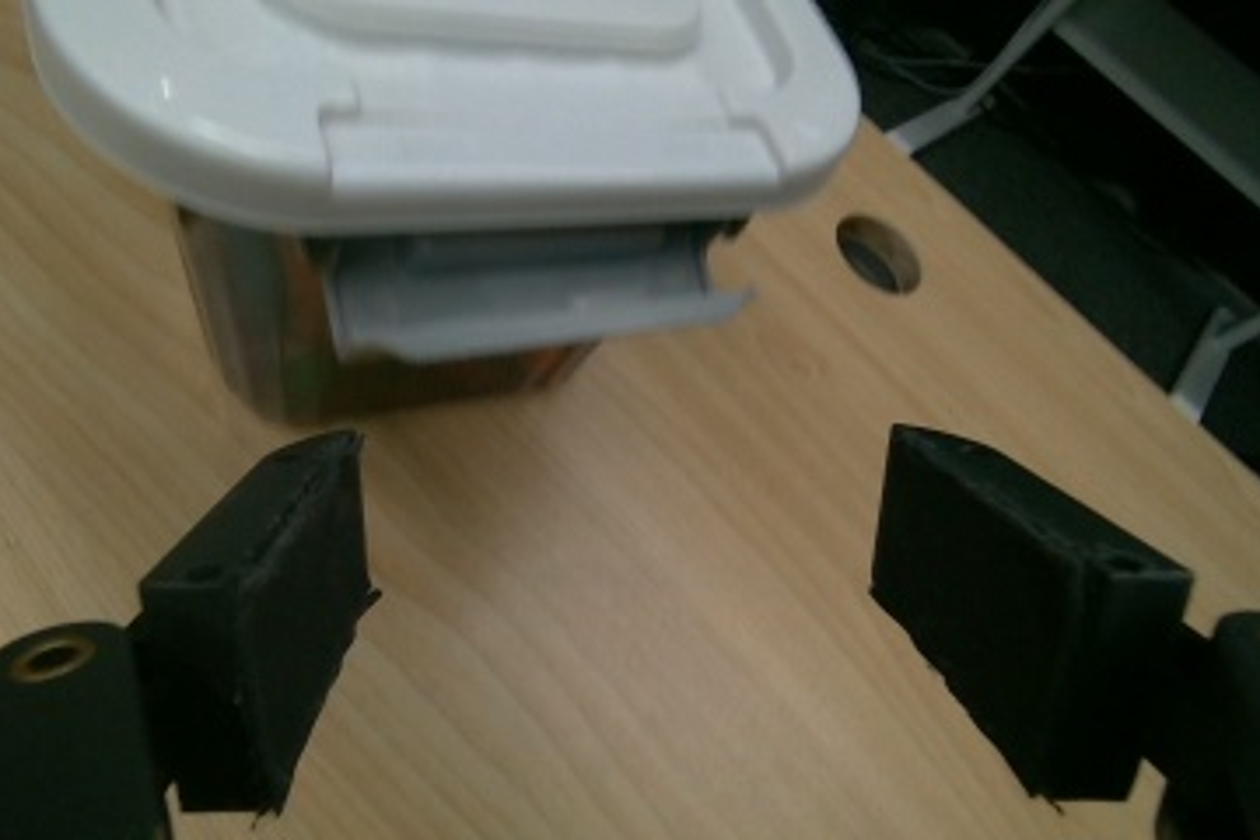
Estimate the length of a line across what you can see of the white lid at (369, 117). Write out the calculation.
Physical size ≈ 15.7 cm
Opposite edges: (68, 117), (855, 117)
Apparent size = 855 - 68 = 787 px
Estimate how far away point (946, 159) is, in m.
1.661
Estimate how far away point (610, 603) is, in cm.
24.4
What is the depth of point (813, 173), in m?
0.164
